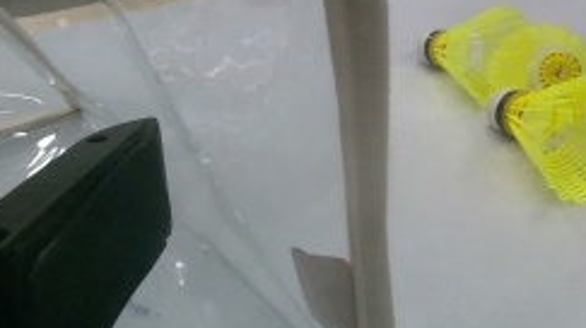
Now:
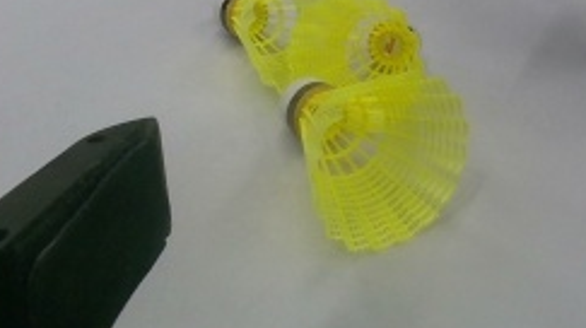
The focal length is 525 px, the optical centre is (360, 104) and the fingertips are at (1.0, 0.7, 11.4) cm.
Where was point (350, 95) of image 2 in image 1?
[547, 96]
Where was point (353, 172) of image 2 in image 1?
[549, 153]
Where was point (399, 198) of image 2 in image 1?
out of view
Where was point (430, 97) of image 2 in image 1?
out of view
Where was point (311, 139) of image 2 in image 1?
[519, 129]
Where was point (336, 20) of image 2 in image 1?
[524, 49]
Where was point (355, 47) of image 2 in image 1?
[531, 72]
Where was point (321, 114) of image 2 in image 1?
[528, 110]
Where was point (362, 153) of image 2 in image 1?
[554, 141]
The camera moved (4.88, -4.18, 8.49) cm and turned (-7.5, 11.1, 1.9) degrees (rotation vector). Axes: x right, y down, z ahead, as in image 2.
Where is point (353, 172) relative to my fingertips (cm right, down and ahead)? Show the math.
Match in image 1: (549, 153)
Lens distortion: small
Corrected for the turn = (549, 153) rotated by (7.5, -11.1, -1.9) degrees = (440, 79)
Parallax in y = 79 − 172 = -93 px
Pixels from centre = 79 − 104 = -25 px
Depth = (focal length × move down − pixels from centre × move ahead) ÷ parallax = (525 × (-4.18) − (-25) × 8.49) ÷ (-93) = (-2194.5 − (-212.25)) ÷ (-93) = -1982.25 ÷ (-93) = 21.3 cm
Right of the camera = (x − centre x) × depth ÷ focal length = (353 − 360) × 21.3 ÷ 525 = -0.3 cm
Down from the camera = (y − centre y) × depth ÷ focal length = (172 − 104) × 21.3 ÷ 525 = 2.8 cm
From the fingertips = (right, down, depth) − fingertips = (-0.3, 2.8, 21.3) − (1.0, 0.7, 11.4) = (-1.3, 2.1, 9.9) cm
Between the fingers? no
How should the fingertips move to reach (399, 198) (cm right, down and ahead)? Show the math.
Match in image 1: out of view, so can't triangulate
Depth ≈ 20.6 cm
Right of the camera = (x − centre x) × depth ÷ focal length = (399 − 360) × 20.6 ÷ 525 = 1.5 cm
Down from the camera = (y − centre y) × depth ÷ focal length = (198 − 104) × 20.6 ÷ 525 = 3.7 cm
From the fingertips = (right, down, depth) − fingertips = (1.5, 3.7, 20.6) − (1.0, 0.7, 11.4) = (0.5, 3.0, 9.2) cm
Between the fingers? no
